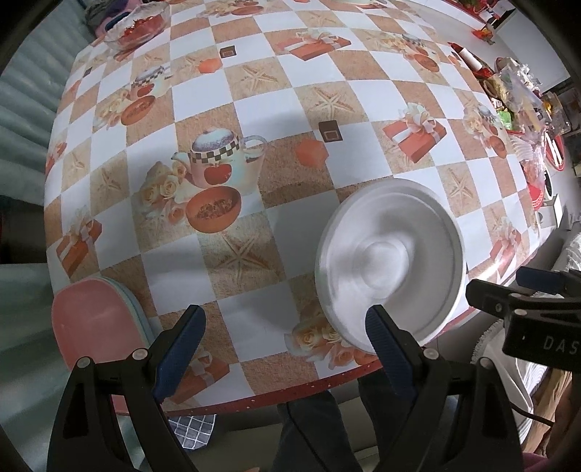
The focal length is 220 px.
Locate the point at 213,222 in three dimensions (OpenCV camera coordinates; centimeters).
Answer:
(-6.7, -2.1, 20.1)

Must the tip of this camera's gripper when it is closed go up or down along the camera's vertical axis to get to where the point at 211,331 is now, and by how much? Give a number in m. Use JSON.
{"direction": "down", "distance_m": 0.048}

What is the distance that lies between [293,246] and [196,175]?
11.8 cm

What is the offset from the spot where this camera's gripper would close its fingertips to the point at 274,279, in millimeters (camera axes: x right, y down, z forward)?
(-10, -4, 69)

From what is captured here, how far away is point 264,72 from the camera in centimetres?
20.7

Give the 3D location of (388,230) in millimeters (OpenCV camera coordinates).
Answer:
(92, -13, 187)

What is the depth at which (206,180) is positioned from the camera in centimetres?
20.0

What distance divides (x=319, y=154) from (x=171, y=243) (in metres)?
0.17

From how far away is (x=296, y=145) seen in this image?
204 millimetres

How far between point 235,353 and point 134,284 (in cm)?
12.8

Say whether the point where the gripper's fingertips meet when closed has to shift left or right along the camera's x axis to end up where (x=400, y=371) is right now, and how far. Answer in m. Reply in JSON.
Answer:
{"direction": "right", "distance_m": 0.048}

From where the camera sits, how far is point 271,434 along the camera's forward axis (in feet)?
2.02

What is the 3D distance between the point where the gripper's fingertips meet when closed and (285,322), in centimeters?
7.7

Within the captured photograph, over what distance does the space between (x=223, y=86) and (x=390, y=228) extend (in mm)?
238

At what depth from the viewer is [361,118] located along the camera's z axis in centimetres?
20.7

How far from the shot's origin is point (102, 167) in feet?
0.65

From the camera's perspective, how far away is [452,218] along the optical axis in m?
0.16

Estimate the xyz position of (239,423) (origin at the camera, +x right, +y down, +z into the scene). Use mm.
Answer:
(-186, 710, 671)

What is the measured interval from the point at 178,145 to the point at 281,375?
0.846 ft

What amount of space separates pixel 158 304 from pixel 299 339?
0.15 m

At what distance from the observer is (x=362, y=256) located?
19.1 cm

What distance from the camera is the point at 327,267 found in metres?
0.16
